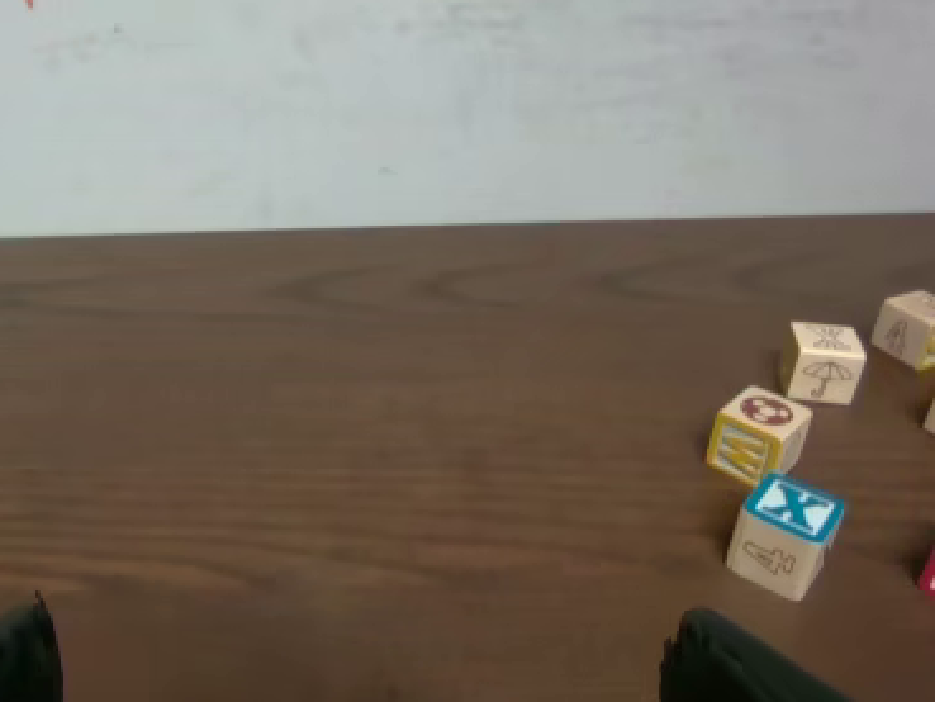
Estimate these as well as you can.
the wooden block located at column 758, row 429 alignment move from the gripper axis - Right by 16.6cm, then down by 10.6cm.
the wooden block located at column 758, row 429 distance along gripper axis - 22.7cm.
